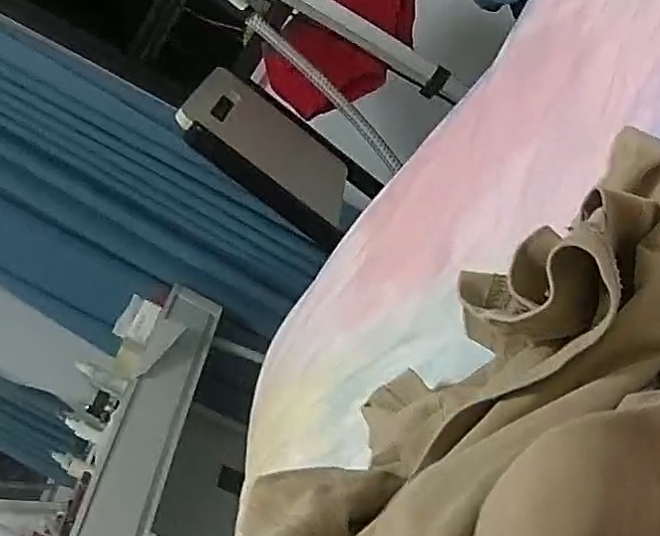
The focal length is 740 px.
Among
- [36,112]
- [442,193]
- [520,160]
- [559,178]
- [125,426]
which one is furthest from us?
[36,112]

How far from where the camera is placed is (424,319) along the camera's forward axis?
58.5 cm

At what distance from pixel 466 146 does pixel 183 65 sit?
6.039ft

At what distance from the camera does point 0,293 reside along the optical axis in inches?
88.72

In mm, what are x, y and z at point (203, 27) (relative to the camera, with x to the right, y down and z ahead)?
(-443, -821, 2409)

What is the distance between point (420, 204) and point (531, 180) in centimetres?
17.9

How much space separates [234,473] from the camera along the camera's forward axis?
86.25 inches

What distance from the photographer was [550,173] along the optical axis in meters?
0.51

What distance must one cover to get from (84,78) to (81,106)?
0.08m

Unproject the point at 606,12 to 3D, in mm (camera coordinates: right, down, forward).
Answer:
(215, -217, 553)

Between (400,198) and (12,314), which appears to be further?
(12,314)

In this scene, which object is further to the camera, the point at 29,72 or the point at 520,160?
the point at 29,72

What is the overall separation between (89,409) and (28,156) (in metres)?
0.75

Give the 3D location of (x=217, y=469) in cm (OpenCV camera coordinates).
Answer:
(-35.0, 59.7, 217.1)

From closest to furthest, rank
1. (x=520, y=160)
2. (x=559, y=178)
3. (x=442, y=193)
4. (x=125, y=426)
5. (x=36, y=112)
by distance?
(x=559, y=178) < (x=520, y=160) < (x=442, y=193) < (x=125, y=426) < (x=36, y=112)

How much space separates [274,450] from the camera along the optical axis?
724 mm

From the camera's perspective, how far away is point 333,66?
1.48 metres

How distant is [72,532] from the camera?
1.39 metres

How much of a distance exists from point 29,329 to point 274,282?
815 millimetres

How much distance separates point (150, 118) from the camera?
194.7cm

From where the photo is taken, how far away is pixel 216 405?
7.485 ft

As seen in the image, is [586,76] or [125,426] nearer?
[586,76]

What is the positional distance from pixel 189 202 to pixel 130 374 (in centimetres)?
50.1
